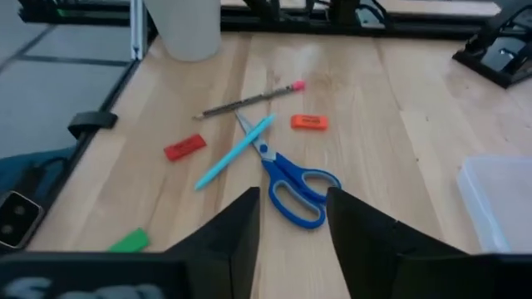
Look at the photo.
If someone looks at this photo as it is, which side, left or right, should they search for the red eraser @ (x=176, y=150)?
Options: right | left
left
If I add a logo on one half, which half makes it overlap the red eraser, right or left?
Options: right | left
left
